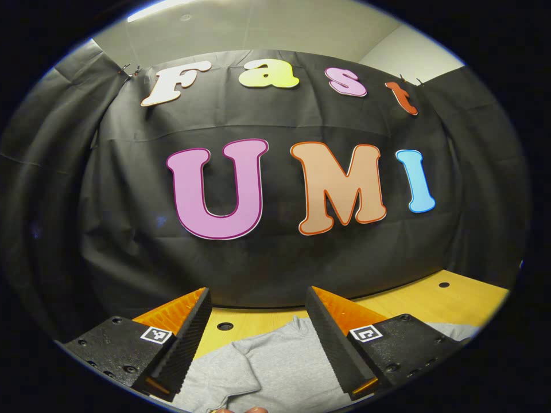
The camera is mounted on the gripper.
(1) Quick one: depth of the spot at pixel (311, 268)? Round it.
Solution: 54 centimetres.
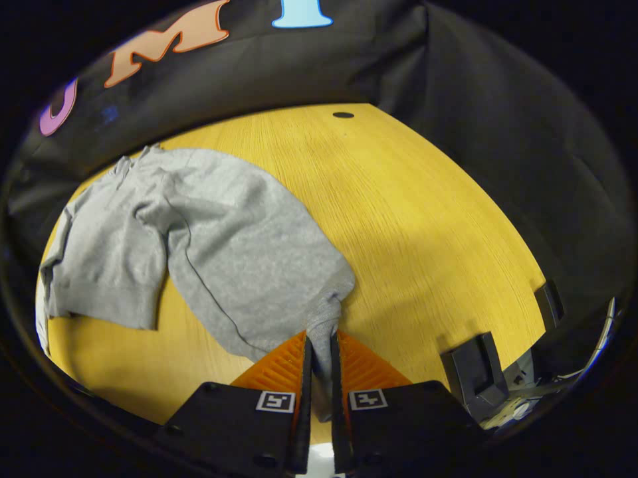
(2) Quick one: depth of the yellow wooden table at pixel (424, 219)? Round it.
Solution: 24 centimetres.
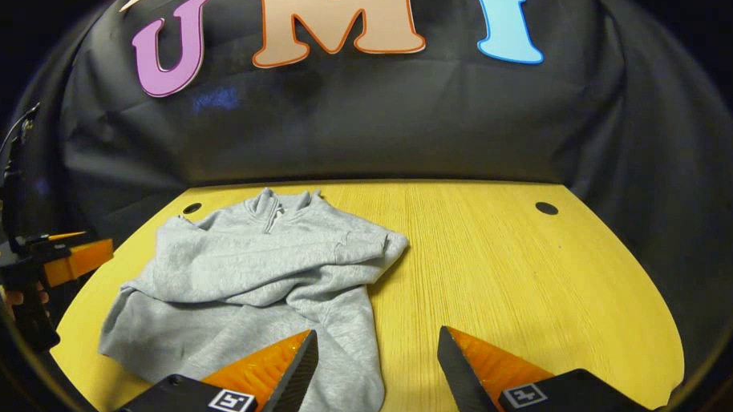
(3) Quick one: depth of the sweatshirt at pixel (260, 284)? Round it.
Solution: 28 centimetres.
